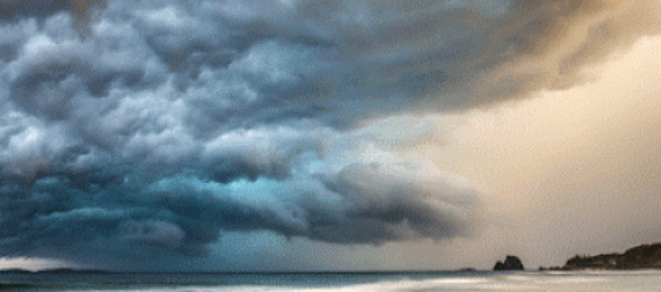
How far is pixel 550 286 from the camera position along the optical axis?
42.6 meters

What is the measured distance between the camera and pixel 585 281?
51.1 m

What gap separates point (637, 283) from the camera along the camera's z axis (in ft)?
142

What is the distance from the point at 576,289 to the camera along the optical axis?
35.8 m

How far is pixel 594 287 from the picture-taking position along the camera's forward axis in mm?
37242
